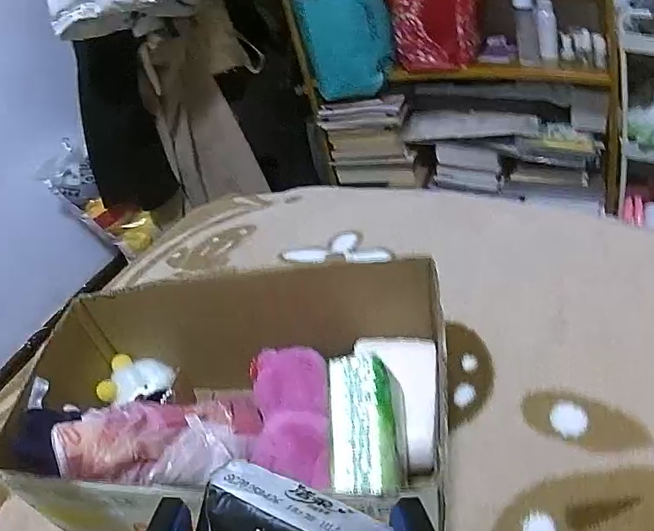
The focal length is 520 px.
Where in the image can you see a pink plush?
(288, 409)

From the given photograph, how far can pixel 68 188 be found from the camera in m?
1.159

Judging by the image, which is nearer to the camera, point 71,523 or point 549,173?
point 71,523

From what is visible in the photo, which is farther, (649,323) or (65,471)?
(649,323)

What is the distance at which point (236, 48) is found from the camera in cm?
117.4

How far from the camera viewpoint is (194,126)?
1.197 metres

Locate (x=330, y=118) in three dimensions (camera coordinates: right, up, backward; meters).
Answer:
(0.012, 0.346, -1.189)

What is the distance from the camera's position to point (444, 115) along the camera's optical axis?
116.0cm

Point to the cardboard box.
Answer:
(427, 300)

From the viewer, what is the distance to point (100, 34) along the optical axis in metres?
0.876

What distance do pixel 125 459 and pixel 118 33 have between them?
3.415 ft

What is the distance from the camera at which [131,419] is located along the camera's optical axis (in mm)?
269

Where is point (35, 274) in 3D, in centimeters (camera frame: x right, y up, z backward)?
(-75.4, 0.6, -121.2)

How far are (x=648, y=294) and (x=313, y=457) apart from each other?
322mm

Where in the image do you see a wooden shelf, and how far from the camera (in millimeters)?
(463, 74), 1048 millimeters

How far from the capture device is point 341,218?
0.585m

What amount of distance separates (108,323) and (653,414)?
385 millimetres

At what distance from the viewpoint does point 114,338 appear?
0.357 metres

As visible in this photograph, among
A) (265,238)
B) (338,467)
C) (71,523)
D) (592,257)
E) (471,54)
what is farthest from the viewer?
(471,54)

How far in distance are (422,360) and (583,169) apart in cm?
98.3

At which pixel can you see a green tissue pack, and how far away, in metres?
[360,426], 0.224 metres

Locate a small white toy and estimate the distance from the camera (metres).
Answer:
(144, 376), 0.354 metres
